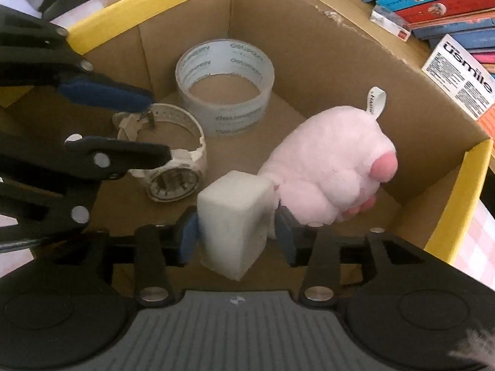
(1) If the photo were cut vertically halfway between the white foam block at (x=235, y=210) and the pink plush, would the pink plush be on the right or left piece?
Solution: right
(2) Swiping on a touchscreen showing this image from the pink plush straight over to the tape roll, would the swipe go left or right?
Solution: left
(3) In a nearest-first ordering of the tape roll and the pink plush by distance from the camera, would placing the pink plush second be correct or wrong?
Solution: wrong
